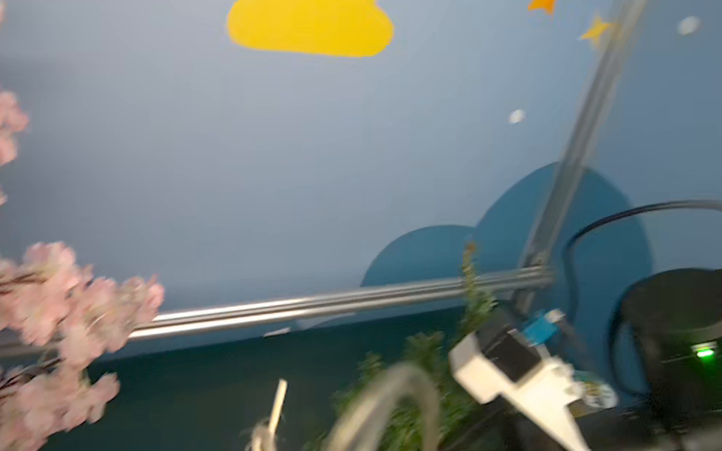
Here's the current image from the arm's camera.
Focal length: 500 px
The segment joining the surface at 134,89 and the surface at 353,7 has a length of 0.324 m.
The real-world distance between the surface at 427,123 and the surface at 503,139 is approximately 0.178 m.
A string stretched from the surface at 603,145 to the surface at 291,317 would measure 0.658 m.
The camera sees the surface at 134,89 at a depth of 0.624 m.
The camera sees the surface at 503,139 at a depth of 0.963 m.
Of the surface at 427,123 and the surface at 353,7, nearest the camera position is the surface at 353,7.
The surface at 683,28 appears at a camera distance of 0.854 m.
